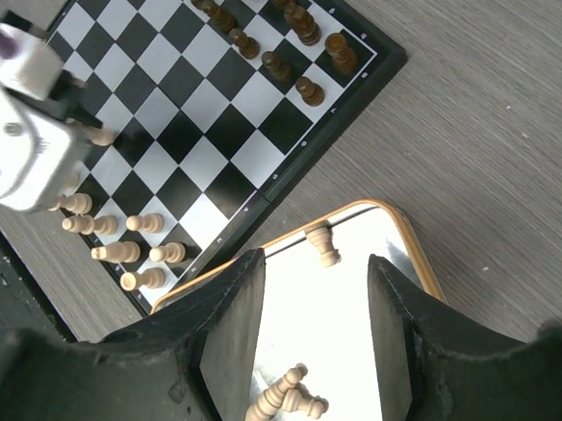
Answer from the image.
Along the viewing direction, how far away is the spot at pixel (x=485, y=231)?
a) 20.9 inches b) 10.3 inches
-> b
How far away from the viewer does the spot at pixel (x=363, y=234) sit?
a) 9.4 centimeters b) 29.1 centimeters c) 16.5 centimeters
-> b
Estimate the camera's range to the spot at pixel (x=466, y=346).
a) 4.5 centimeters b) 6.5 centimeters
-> b
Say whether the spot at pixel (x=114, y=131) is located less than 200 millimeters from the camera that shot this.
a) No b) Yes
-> a
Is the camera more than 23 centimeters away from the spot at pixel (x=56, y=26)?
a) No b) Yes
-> b
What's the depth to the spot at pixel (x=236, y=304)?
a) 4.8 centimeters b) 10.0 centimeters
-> b
